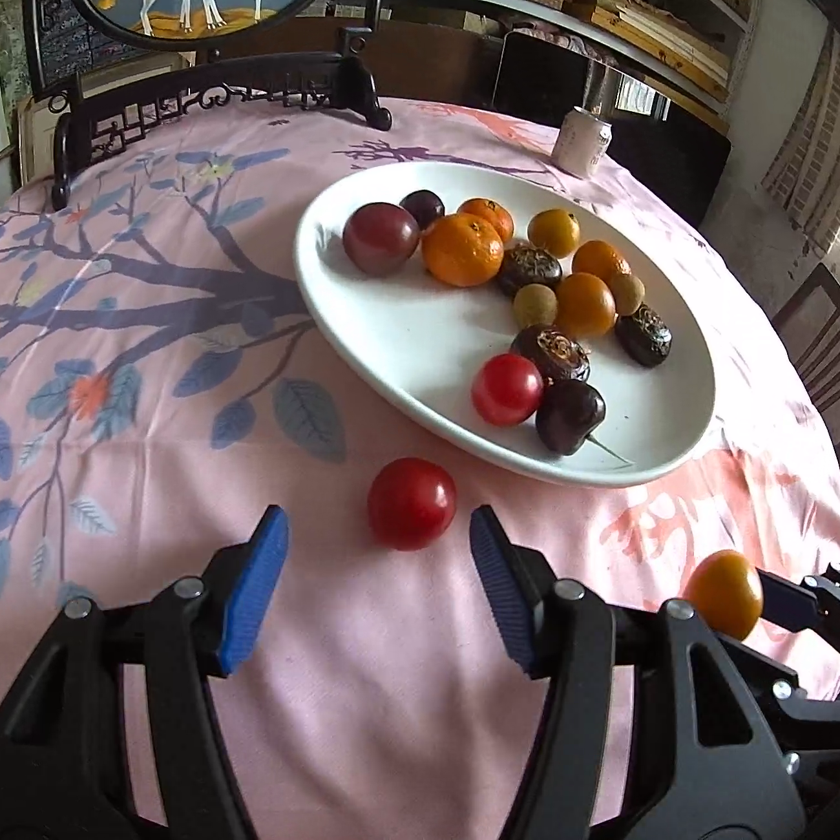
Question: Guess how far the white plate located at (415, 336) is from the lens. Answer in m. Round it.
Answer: The white plate located at (415, 336) sits 0.19 m from the camera.

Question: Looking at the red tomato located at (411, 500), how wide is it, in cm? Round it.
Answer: The red tomato located at (411, 500) measures 3 cm across.

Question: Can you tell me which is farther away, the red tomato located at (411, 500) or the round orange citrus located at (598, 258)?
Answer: Of the pair the red tomato located at (411, 500) and the round orange citrus located at (598, 258), the one farther out is the round orange citrus.

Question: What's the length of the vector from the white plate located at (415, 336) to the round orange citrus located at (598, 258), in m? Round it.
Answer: The straight-line distance between the white plate located at (415, 336) and the round orange citrus located at (598, 258) is 0.13 m.

